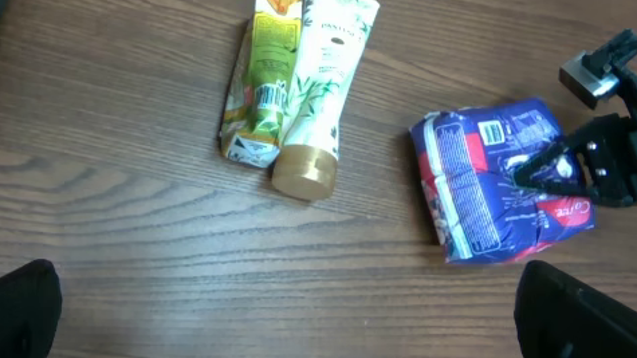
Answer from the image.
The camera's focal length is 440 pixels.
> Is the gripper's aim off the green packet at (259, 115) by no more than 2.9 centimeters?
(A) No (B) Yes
A
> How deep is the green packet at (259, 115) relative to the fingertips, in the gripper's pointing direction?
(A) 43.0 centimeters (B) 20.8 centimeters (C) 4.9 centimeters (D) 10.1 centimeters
B
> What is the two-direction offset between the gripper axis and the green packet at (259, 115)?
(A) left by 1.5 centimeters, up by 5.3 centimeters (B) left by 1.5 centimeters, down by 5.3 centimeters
B
